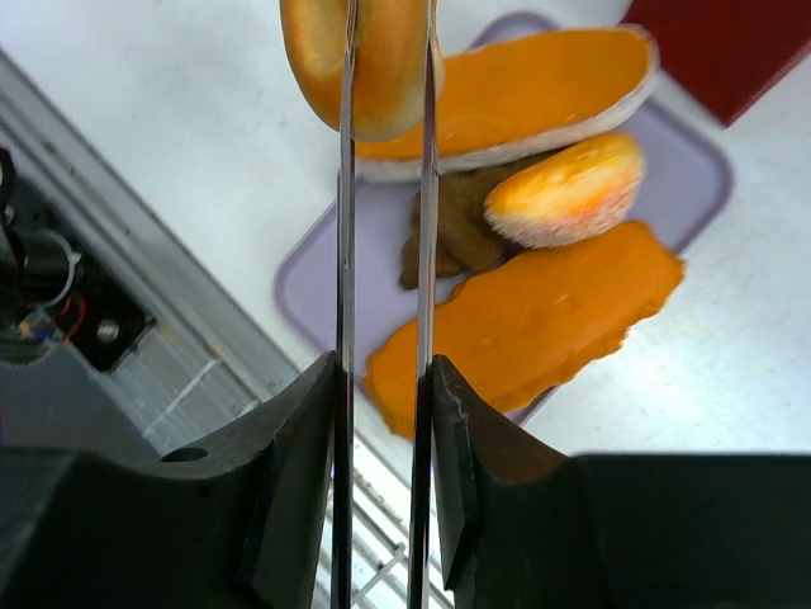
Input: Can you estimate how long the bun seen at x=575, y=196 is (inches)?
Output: It comes to about 3.9 in.
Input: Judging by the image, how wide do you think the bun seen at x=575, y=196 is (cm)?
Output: About 5.2 cm across.
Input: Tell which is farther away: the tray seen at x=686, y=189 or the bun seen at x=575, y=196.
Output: Probably the tray.
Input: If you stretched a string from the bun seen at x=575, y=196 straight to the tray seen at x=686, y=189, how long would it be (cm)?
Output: ~13.4 cm
